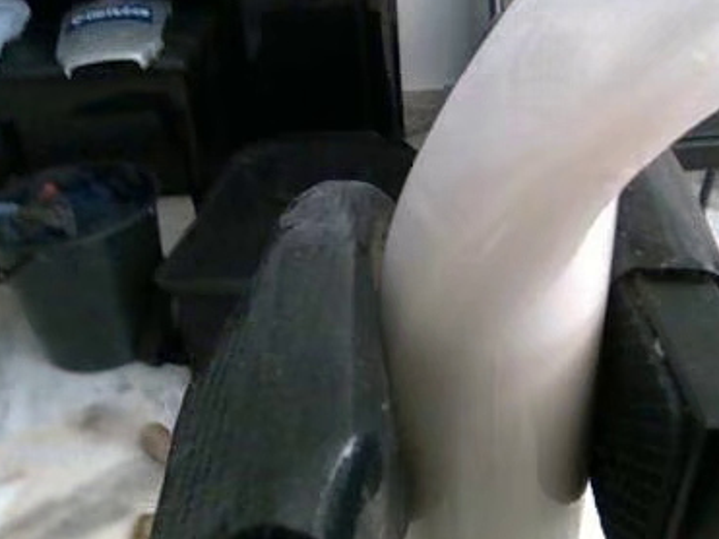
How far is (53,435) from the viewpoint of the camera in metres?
1.183

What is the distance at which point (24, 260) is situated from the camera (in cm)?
115.4

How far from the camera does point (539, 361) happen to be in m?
0.067

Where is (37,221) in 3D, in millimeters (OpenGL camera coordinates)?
(-478, 72, -1178)

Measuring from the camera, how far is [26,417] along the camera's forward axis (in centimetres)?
122.0

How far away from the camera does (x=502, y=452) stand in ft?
0.235

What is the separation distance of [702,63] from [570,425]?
0.131 ft

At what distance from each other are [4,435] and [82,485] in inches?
7.08

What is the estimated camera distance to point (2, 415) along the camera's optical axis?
4.033 ft

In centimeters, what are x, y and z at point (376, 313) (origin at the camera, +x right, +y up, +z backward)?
(0.2, -0.4, -7.3)

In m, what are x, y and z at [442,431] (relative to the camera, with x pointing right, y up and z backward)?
(0.008, -0.015, -0.072)

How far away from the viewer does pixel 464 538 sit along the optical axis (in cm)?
7.8

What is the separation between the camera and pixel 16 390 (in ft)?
4.175

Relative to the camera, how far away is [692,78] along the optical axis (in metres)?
0.080
